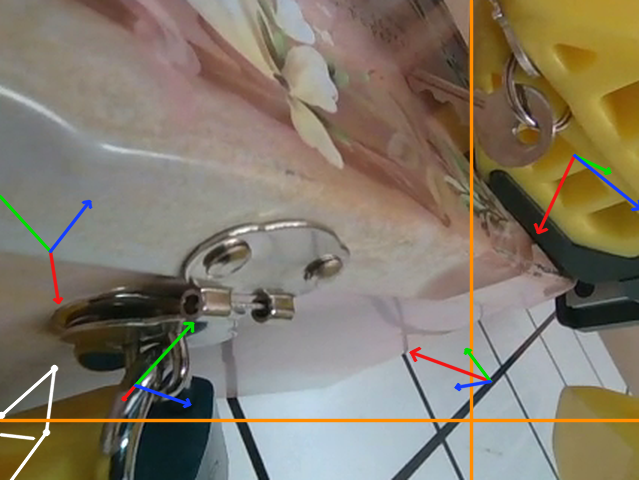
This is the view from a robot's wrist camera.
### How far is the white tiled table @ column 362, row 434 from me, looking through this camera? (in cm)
19.3cm

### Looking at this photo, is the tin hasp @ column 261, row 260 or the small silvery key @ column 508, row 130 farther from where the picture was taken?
the small silvery key

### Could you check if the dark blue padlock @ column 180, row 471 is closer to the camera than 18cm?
yes

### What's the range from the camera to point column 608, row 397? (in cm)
8.5cm

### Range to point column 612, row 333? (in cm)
59.4cm

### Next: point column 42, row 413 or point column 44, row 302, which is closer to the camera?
point column 44, row 302

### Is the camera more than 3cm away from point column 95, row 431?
yes

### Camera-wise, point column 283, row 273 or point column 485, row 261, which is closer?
point column 283, row 273

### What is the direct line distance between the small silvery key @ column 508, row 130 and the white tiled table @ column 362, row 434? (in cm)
12.4cm

